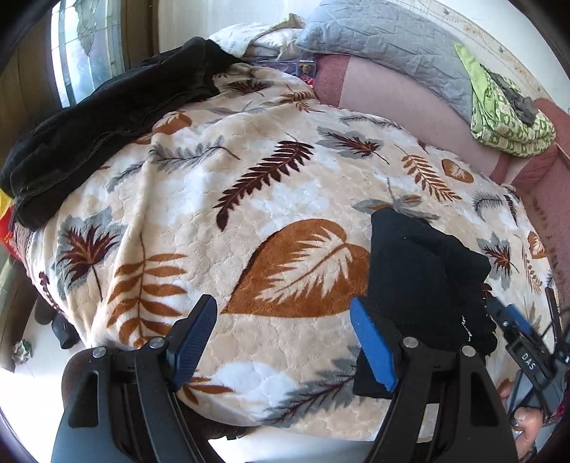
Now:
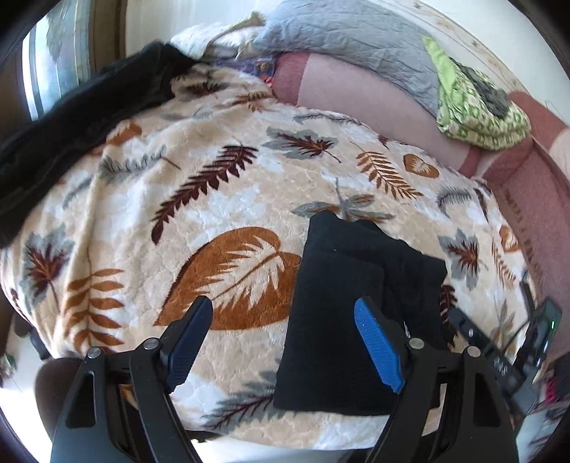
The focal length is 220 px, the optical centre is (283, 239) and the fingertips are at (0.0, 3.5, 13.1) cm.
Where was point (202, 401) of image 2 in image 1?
[268, 392]
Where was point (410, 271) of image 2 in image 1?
[461, 265]
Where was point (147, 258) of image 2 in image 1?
[213, 243]
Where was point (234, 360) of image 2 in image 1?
[308, 348]
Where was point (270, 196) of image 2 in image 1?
[331, 190]
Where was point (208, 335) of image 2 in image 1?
[282, 323]
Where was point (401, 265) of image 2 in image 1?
[455, 260]
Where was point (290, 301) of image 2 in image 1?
[360, 290]
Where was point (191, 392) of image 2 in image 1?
[257, 384]
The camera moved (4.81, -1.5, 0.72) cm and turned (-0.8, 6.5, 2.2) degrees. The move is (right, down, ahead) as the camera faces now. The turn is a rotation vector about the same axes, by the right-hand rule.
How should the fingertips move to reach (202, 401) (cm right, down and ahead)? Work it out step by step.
Same point in image 1: (268, 392)
Lens distortion: too large to triangulate
Depth ≈ 14.6 cm
Right of the camera ≈ -7.3 cm
Down from the camera ≈ 14.5 cm
Offset = (right, down, depth) − fingertips = (-7.3, 14.5, 14.6) − (0.0, 3.5, 13.1) = (-7.3, 11.0, 1.5) cm
Would the fingertips close on that exact spot? no
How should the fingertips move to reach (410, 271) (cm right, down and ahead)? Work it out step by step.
Same point in image 1: (461, 265)
Lens distortion: large, but it mostly cancels out here
With the camera's turn undone = (461, 265) rotated by (0.8, -6.5, -2.2) degrees = (424, 254)
Shift in y = 254 − 271 = -17 px
Pixels from centre = 254 − 239 = 15 px
Depth = (focal length × move down − pixels from centre × move ahead) / shift = (220 × (-1.5) − 15 × 0.72) / (-17) = (-330 − 10.8) / (-17) = -340.8 / (-17) = 20.0 cm
Right of the camera ≈ 13.2 cm
Down from the camera ≈ 3.4 cm
Offset = (right, down, depth) − fingertips = (13.2, 3.4, 20.0) − (0.0, 3.5, 13.1) = (13.2, -0.1, 6.9) cm
Would the fingertips close on that exact spot? no
